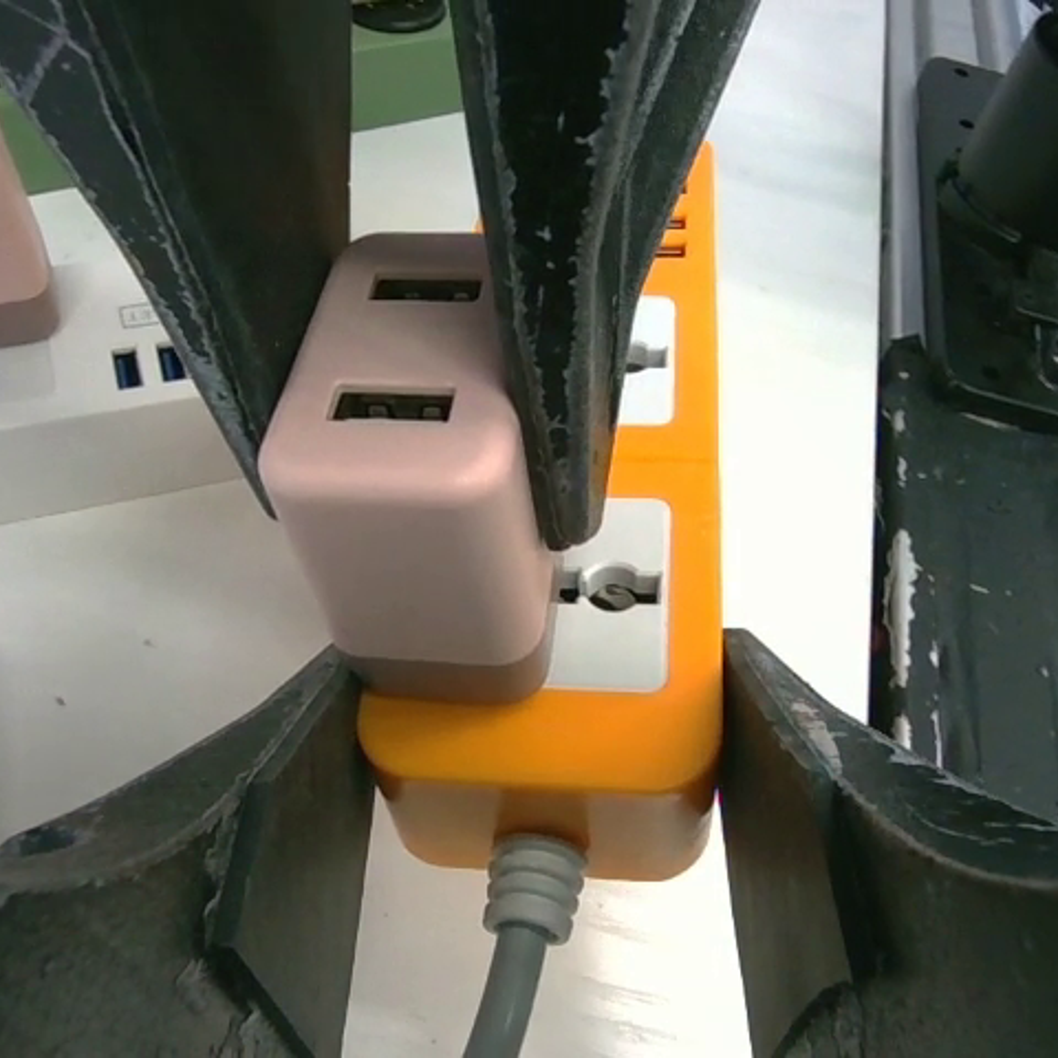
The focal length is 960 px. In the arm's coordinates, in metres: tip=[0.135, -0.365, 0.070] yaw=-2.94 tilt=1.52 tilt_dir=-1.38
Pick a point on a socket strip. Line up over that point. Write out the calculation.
Socket strip: at (538, 794)
Where the gripper would land: (549, 651)
Gap right in the image ≈ -0.003 m
Gap up in the image ≈ -0.029 m
Image right, in the arm's axes = (cos(yaw), sin(yaw)) = (cos(-2.94), sin(-2.94)) = (-0.980, -0.200)
Image up, in the arm's axes = (-sin(yaw), cos(yaw)) = (0.200, -0.980)
Move = gap right × image right + gap up × image up = -0.003 × (-0.980, -0.200) + (-0.029) × (0.200, -0.980) = (-0.003, 0.029) m
New position = tip + move = (0.135, -0.365) + (-0.003, 0.029) = (0.132, -0.336) m
Length of the move = √((-0.003)² + 0.029²) = 0.029 m
Lined up before moving (within 0.02 m)? 0.029 ≥ 0.02, so no
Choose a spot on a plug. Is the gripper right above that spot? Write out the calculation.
Plug: at (406, 474)
Where the gripper would land: (549, 651)
Gap right in the image ≈ -0.021 m
Gap up in the image ≈ -0.016 m, ignoring height (the point only appears above the landing spot because of the viewpoint)
Image right, in the arm's axes = (cos(yaw), sin(yaw)) = (cos(-2.94), sin(-2.94)) = (-0.980, -0.200)
Image up, in the arm's axes = (-sin(yaw), cos(yaw)) = (0.200, -0.980)
Move = gap right × image right + gap up × image up = -0.021 × (-0.980, -0.200) + (-0.016) × (0.200, -0.980) = (0.017, 0.020) m
New position = tip + move = (0.135, -0.365) + (0.017, 0.020) = (0.152, -0.345) m
Length of the move = √(0.017² + 0.020²) = 0.026 m
Lined up (within 0.02 m)? 0.026 ≥ 0.02, so no
